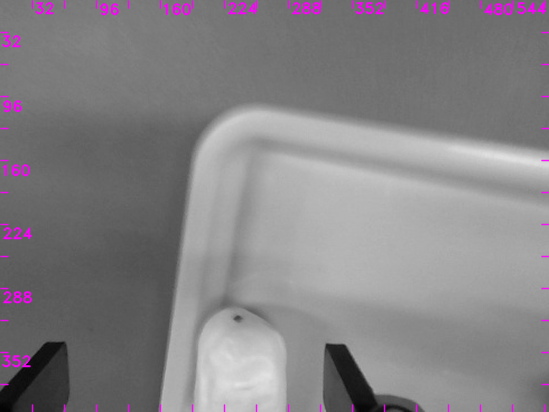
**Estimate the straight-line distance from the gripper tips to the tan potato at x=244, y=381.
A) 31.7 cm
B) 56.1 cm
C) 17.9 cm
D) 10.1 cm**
D) 10.1 cm

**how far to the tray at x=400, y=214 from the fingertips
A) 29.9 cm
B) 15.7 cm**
B) 15.7 cm

